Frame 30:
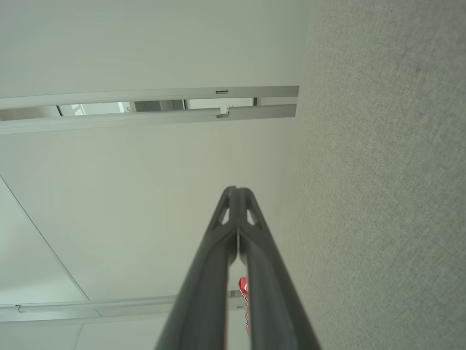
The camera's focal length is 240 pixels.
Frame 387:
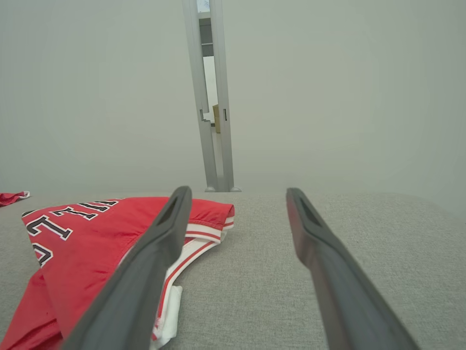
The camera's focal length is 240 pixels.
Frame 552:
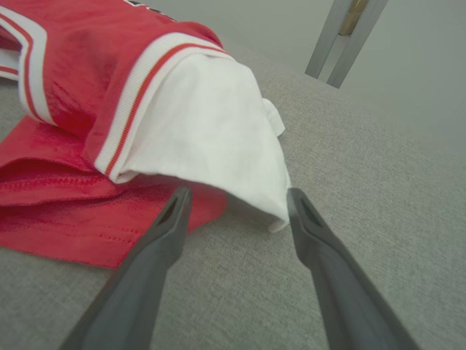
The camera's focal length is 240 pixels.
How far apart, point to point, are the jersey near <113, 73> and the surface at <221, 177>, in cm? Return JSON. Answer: {"estimate_cm": 8.1}
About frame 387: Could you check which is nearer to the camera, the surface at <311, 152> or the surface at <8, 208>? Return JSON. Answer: {"estimate": "surface at <8, 208>"}
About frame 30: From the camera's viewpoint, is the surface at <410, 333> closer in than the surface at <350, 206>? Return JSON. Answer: {"estimate": true}
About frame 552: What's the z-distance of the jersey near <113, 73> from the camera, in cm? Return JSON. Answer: {"estimate_cm": 12.3}
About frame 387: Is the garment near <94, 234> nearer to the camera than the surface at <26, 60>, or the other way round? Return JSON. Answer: {"estimate": "garment near <94, 234>"}
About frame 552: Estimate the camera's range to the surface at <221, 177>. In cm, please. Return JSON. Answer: {"estimate_cm": 10.6}
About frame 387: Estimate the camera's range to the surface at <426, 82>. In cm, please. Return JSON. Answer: {"estimate_cm": 64.1}
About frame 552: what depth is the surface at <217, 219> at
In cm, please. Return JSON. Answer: {"estimate_cm": 14.0}
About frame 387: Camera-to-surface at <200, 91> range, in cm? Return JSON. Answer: {"estimate_cm": 71.9}
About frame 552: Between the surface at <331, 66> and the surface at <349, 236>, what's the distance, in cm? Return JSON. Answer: {"estimate_cm": 56.4}
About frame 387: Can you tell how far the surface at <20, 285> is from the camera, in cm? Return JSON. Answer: {"estimate_cm": 28.9}
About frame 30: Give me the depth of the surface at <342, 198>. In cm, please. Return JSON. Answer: {"estimate_cm": 25.1}
